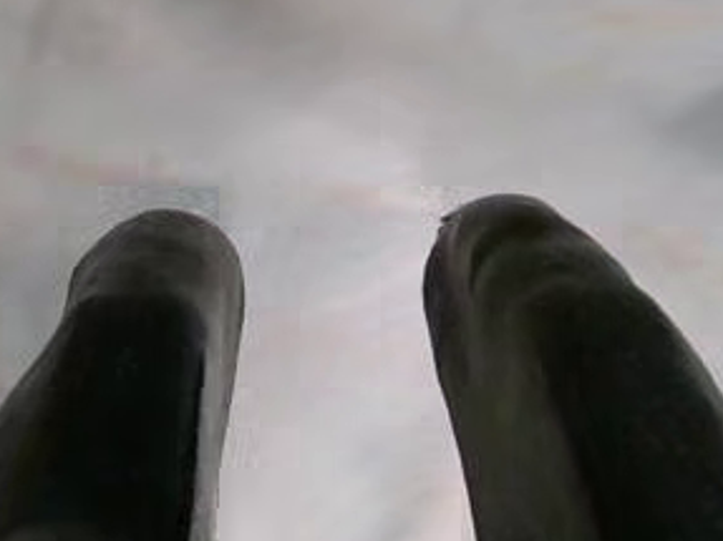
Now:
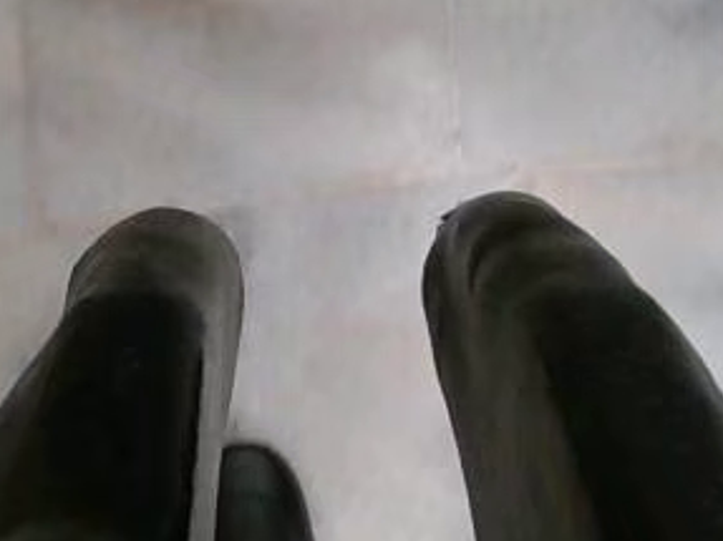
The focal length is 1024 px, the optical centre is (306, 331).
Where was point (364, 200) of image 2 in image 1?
[340, 211]
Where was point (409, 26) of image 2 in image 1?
[422, 61]
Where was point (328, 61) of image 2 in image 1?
[340, 72]
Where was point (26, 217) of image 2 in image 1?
[9, 138]
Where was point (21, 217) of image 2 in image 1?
[4, 137]
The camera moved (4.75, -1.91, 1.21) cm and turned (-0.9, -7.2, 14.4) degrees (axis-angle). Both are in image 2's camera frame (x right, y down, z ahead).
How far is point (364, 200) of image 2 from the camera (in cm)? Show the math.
Match in image 1: (340, 211)
Lens distortion: small
Corrected for the turn = (340, 211) rotated by (0.9, 7.2, -14.4) degrees = (435, 173)
Parallax in x = 435 - 364 = 71 px
Pixels from centre = 435 - 306 = 129 px
Depth = (focal length * move right - pixels from centre * move ahead) / parallax = (1024 * 4.75 - 129 * 1.21) / 71 = (4864 - 156.09) / 71 = 4707.91 / 71 = 66.3 cm
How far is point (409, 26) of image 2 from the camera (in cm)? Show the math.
Match in image 1: (422, 61)
Lens distortion: small
Corrected for the turn = (422, 61) rotated by (0.9, 7.2, -14.4) degrees = (479, 2)
Parallax in x = 479 - 409 = 70 px
Pixels from centre = 479 - 306 = 173 px
Depth = (focal length * move right - pixels from centre * move ahead) / parallax = (1024 * 4.75 - 173 * 1.21) / 70 = (4864 - 209.33) / 70 = 4654.67 / 70 = 66.5 cm
